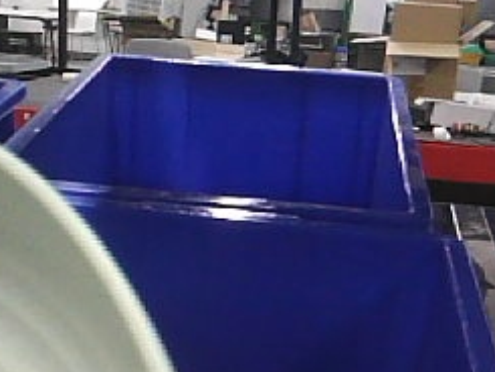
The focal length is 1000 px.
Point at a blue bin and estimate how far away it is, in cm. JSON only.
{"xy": [279, 140], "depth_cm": 117.2}
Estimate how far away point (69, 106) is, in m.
0.956
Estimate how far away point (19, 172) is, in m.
0.158
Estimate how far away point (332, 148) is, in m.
1.171
